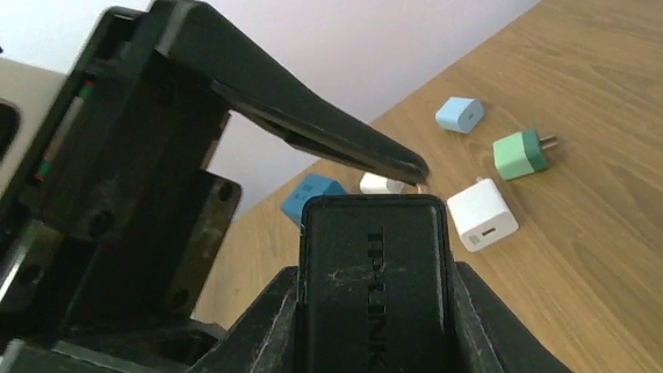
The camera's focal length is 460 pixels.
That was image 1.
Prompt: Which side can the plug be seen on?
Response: right

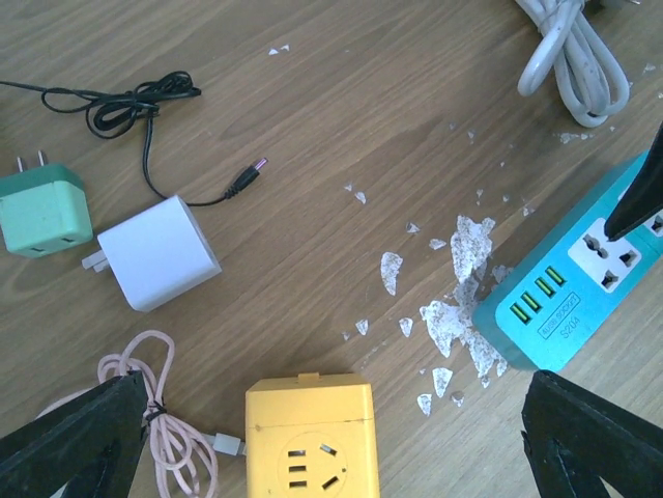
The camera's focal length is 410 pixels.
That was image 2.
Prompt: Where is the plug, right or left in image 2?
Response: left

